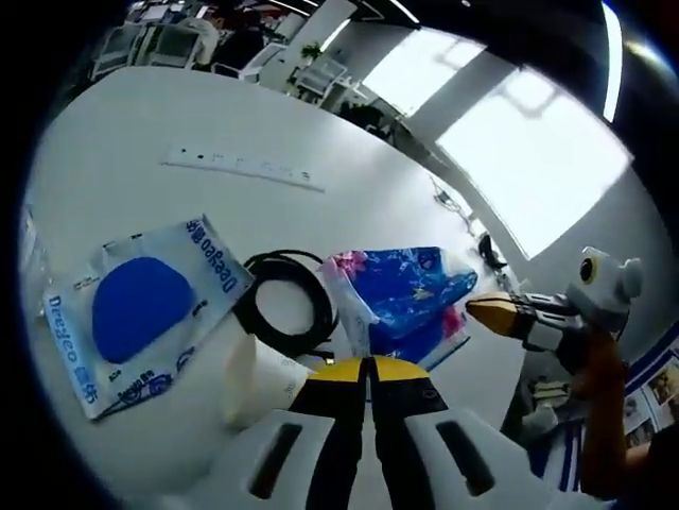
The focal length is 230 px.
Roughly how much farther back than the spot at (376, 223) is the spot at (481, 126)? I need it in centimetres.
150
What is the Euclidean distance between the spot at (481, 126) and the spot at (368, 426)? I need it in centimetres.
278
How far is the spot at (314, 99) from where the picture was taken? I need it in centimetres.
244
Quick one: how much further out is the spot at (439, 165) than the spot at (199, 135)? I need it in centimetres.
186
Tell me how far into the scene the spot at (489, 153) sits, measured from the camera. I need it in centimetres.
193
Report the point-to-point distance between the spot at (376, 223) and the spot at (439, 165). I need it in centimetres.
209
